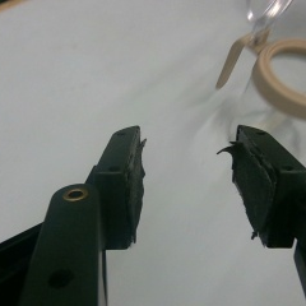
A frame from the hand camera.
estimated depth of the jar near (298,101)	7.5 in
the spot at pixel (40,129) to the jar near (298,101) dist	9.1 in
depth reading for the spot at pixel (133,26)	15.0 in
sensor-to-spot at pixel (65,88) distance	12.1 in
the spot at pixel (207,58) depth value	14.0 in
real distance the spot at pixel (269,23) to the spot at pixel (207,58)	5.4 in
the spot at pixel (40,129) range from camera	10.9 in
